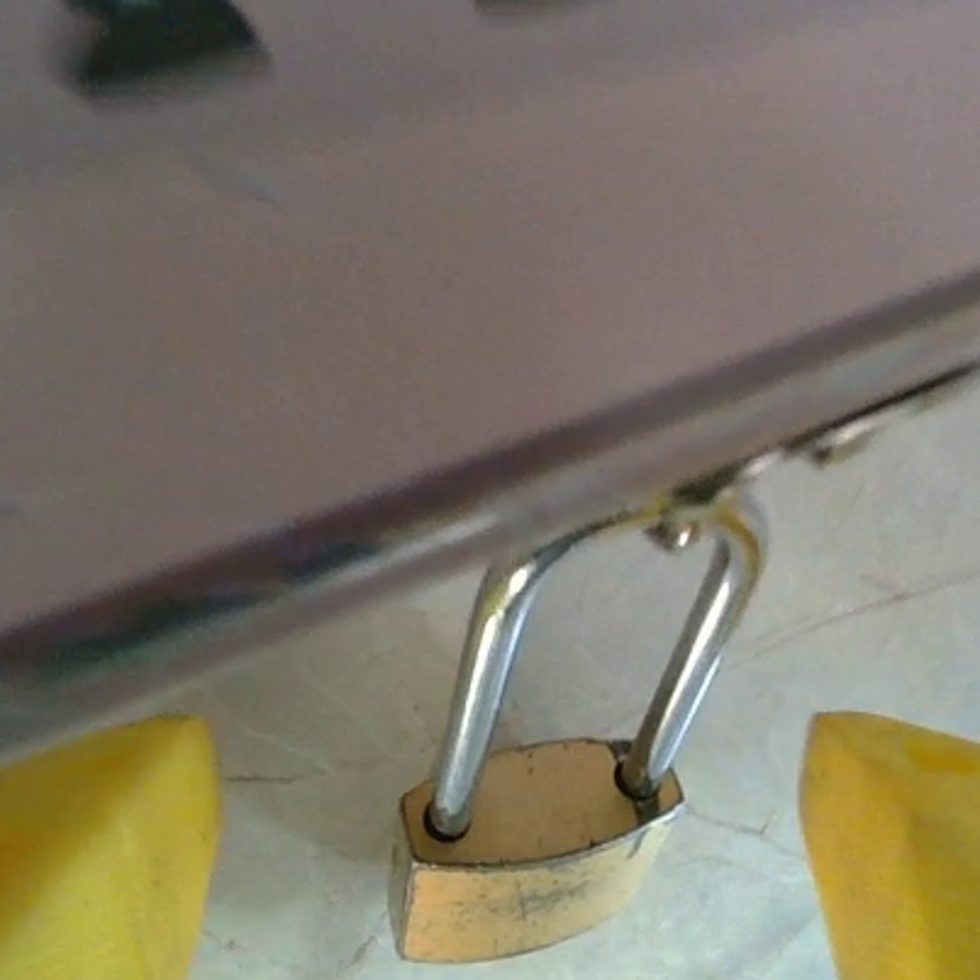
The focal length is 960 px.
### Which way does the padlock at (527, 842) slide in the picture if it's pulled away from the silver shackle, right or left?
Left.

### If one sentence says the silver shackle is not left of centre and another says the silver shackle is not right of centre, which sentence is wrong, the first or the second?
The second.

